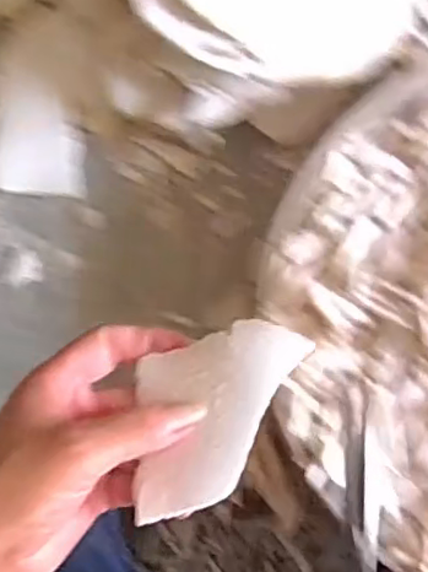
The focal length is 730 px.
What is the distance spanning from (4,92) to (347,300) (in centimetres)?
25.3

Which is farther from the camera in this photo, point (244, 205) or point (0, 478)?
point (244, 205)

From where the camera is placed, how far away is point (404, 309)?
39.7cm

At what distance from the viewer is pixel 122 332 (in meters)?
0.34

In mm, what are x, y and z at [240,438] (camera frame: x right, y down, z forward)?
(12, 67, 313)

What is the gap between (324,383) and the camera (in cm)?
38.6

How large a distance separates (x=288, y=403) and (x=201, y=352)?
6.9cm

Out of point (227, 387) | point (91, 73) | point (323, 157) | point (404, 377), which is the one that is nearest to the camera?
point (227, 387)

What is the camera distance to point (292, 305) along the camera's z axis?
15.98 inches

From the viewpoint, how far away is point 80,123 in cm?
47.9

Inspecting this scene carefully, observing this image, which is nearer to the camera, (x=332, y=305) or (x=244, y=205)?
(x=332, y=305)

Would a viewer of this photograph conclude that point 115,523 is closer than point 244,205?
No

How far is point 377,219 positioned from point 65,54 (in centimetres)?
22.2

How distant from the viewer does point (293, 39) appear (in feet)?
1.28

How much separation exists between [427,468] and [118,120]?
0.919ft

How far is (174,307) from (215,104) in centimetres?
11.6

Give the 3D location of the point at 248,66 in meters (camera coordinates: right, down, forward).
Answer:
(0.017, -0.106, 0.387)

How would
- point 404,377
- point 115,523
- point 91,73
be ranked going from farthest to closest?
point 115,523 > point 91,73 > point 404,377

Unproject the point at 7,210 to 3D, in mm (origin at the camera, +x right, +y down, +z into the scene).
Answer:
(-127, -44, 463)

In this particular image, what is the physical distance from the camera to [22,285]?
0.45 m

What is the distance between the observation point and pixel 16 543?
0.27 m

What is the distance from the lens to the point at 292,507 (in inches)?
15.93

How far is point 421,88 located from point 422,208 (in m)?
0.07
